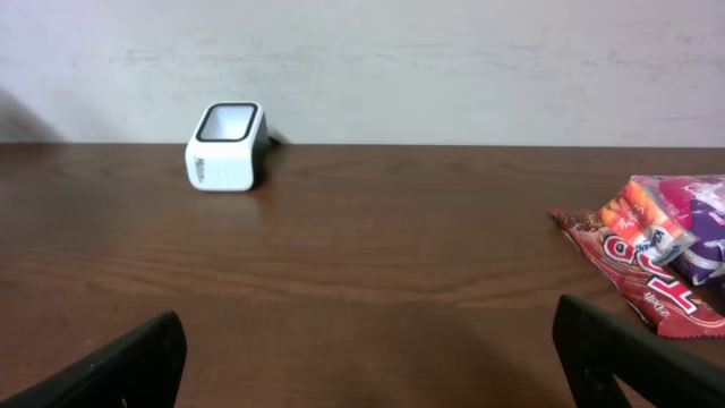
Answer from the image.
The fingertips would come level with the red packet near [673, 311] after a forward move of 0.148 metres.
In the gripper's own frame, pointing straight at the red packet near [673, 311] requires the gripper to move down.
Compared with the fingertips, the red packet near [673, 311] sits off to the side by 0.238 metres right.
